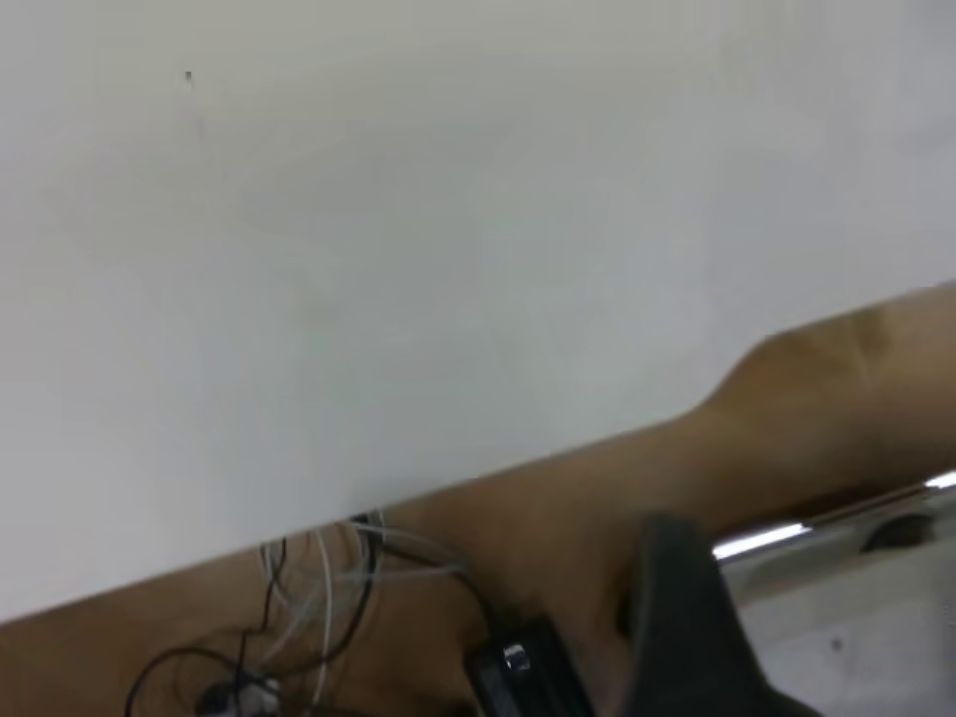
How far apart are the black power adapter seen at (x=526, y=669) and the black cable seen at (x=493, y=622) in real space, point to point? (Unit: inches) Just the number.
3.3
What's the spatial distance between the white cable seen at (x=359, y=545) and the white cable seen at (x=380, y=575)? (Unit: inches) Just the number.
2.0
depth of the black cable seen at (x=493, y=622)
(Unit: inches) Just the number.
51.1
